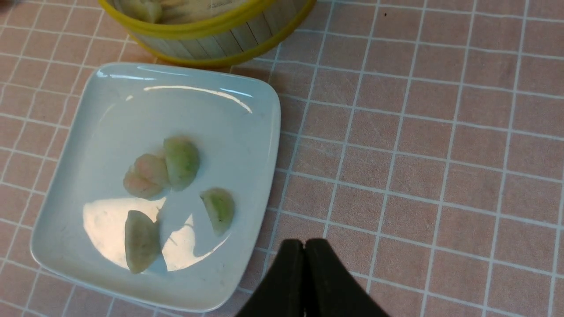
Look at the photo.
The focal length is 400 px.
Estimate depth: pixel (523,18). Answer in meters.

about 0.39 m

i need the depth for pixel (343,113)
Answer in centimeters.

about 40 cm

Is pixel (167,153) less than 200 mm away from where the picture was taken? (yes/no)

no

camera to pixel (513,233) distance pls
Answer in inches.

about 14 in

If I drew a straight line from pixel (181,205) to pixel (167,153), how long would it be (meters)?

about 0.05 m

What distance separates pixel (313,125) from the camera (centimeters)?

about 41 cm

